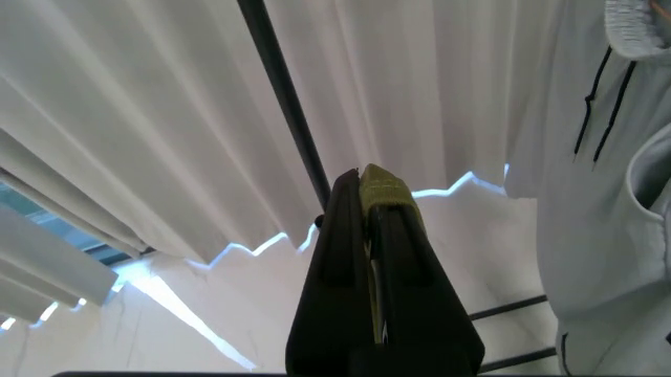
Prompt: Depth-wise, pixel (50, 300) or pixel (69, 206): which comes first? Tell me briefly.
Response: Pixel (69, 206), by the look of it.

Prompt: Distance of pixel (51, 174) relative to pixel (133, 208)? Tell me briefly.
Response: It's about 0.27 m.

Prompt: Which of pixel (164, 165) and pixel (241, 292) is the camera farther from? Tell me briefly.
Response: That's pixel (241, 292).

Prompt: Depth to pixel (133, 208), please. Tell me briefly.
Response: About 1.23 m from the camera.

Prompt: Which is farther away in this picture, pixel (51, 174) or pixel (572, 45)? Tell me briefly.
Response: I think pixel (51, 174).

Prompt: How much distance lies between pixel (572, 45) and pixel (241, 292), point to point? Tell me briefly.
Response: Just about 1.25 m.

